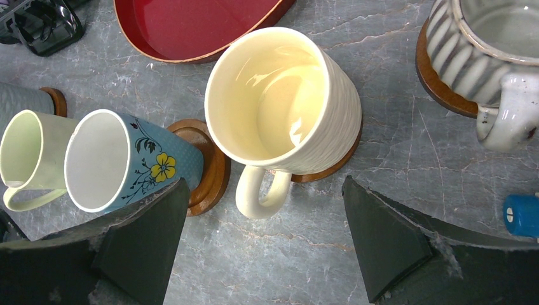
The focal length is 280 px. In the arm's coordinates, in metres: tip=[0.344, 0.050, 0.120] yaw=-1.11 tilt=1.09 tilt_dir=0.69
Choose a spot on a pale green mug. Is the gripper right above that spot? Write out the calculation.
Pale green mug: pixel (34, 136)
Going straight down, the gripper lands at: (316, 189)
Offset right in the picture ≈ -0.319 m
Offset up in the picture ≈ 0.062 m
Picture right, in the arm's axes = (cos(yaw), sin(yaw)) = (cos(-1.11), sin(-1.11)) = (0.445, -0.896)
Picture up, in the arm's axes = (-sin(yaw), cos(yaw)) = (0.896, 0.445)
Move = offset right · picture right + offset up · picture up = -0.319 · (0.445, -0.896) + 0.062 · (0.896, 0.445) = (-0.086, 0.313) m
New position = tip + move = (0.344, 0.050) + (-0.086, 0.313) = (0.258, 0.363) m
Distance to move = √((-0.086)² + 0.313²) = 0.325 m
Lined up (within 0.02 m)? 0.325 ≥ 0.02, so no
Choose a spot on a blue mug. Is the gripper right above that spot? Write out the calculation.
Blue mug: pixel (129, 162)
Going straight down, the gripper lands at: (316, 189)
Offset right in the picture ≈ -0.107 m
Offset up in the picture ≈ 0.018 m
Picture right, in the arm's axes = (cos(yaw), sin(yaw)) = (cos(-1.11), sin(-1.11)) = (0.445, -0.896)
Picture up, in the arm's axes = (-sin(yaw), cos(yaw)) = (0.896, 0.445)
Move = offset right · picture right + offset up · picture up = -0.107 · (0.445, -0.896) + 0.018 · (0.896, 0.445) = (-0.031, 0.104) m
New position = tip + move = (0.344, 0.050) + (-0.031, 0.104) = (0.313, 0.154) m
Distance to move = √((-0.031)² + 0.104²) = 0.109 m
Lined up (within 0.02 m)? 0.109 ≥ 0.02, so no
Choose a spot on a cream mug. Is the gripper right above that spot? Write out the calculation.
Cream mug: pixel (283, 106)
Going straight down, the gripper lands at: (316, 189)
Offset right in the picture ≈ -0.023 m
Offset up in the picture ≈ 0.075 m
Picture right, in the arm's axes = (cos(yaw), sin(yaw)) = (cos(-1.11), sin(-1.11)) = (0.445, -0.896)
Picture up, in the arm's axes = (-sin(yaw), cos(yaw)) = (0.896, 0.445)
Move = offset right · picture right + offset up · picture up = -0.023 · (0.445, -0.896) + 0.075 · (0.896, 0.445) = (0.057, 0.054) m
New position = tip + move = (0.344, 0.050) + (0.057, 0.054) = (0.401, 0.104) m
Distance to move = √(0.057² + 0.054²) = 0.079 m
Lined up (within 0.02 m)? 0.079 ≥ 0.02, so no
